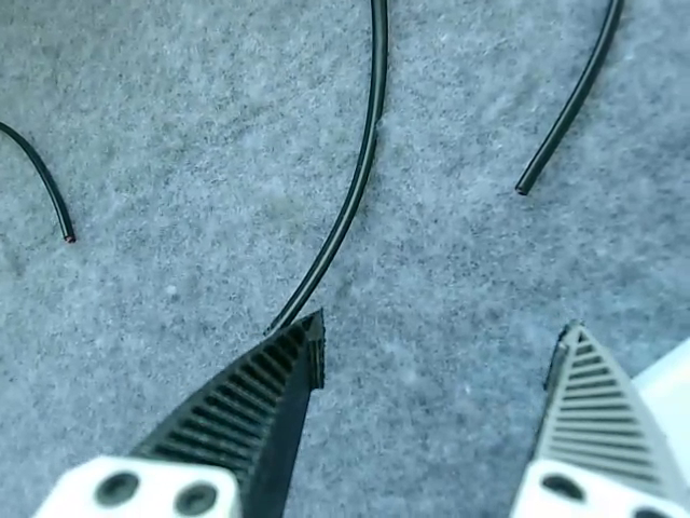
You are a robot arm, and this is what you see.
Range to the surface at (357,216) in mm? Along the camera's viewing axis, the surface at (357,216) is 154 mm out.
distance from the surface at (357,216) to the surface at (301,178) in mm? The distance from the surface at (357,216) to the surface at (301,178) is 24 mm.
Figure out whether the surface at (301,178) or the surface at (141,147) is nearer the camera. Out of the surface at (141,147) and the surface at (301,178), closest to the camera is the surface at (301,178).
Find which of the surface at (677,337) and the surface at (350,351) lies farther from the camera. Ranking the surface at (677,337) and the surface at (350,351) by depth, the farther comes out as the surface at (350,351).
Judge whether the surface at (386,60) lies more than 200 mm away from the camera. Nope
Work out how far the surface at (606,309) is from the camera's viewpoint. Measure in mm. The camera sees the surface at (606,309) at a depth of 126 mm.
How far does the surface at (677,337) sit from the surface at (606,309) in mm? In the real scene, the surface at (606,309) and the surface at (677,337) are separated by 17 mm, point to point.
